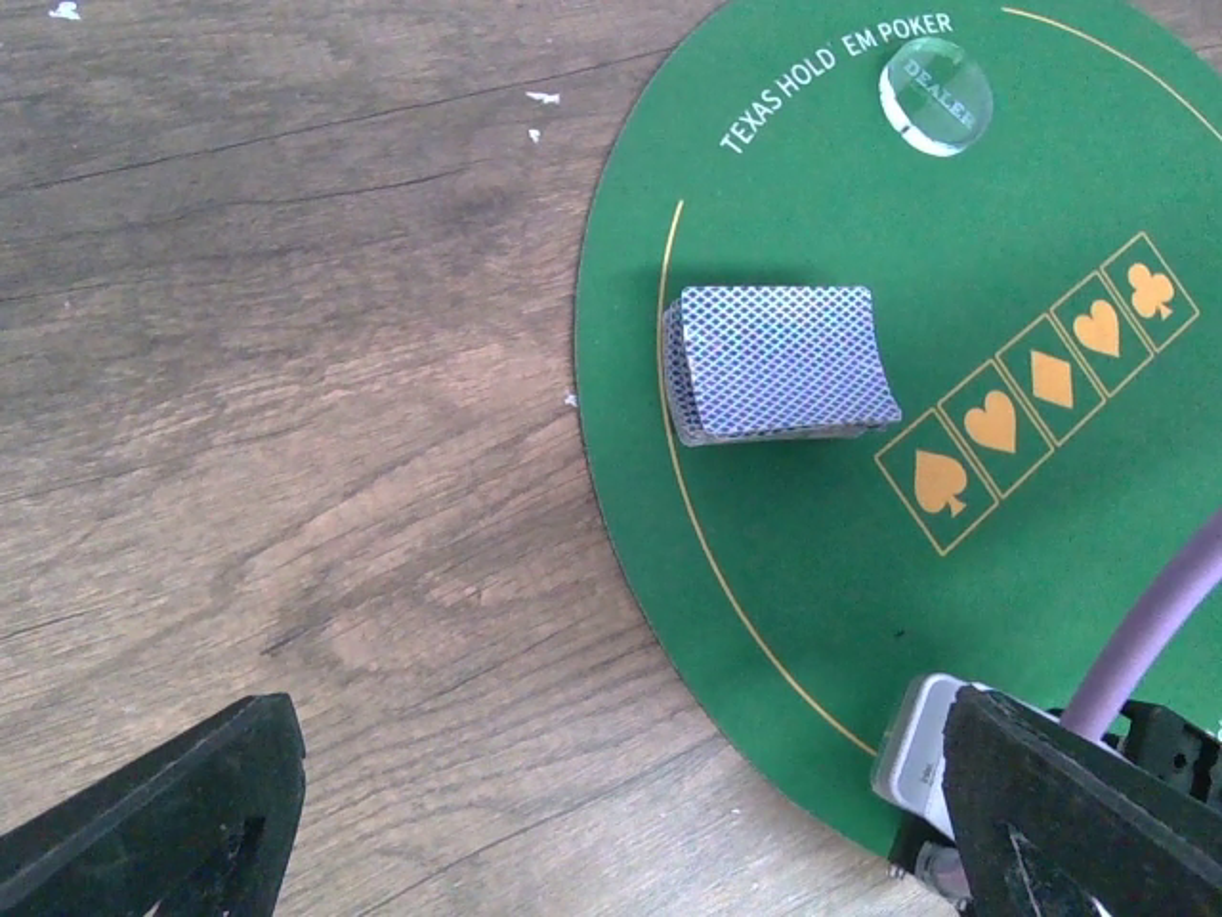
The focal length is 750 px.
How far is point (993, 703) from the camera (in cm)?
8.5
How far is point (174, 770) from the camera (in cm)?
7.0
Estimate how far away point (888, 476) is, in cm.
34.0
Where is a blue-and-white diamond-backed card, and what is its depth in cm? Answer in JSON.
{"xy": [760, 362], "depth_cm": 29.9}
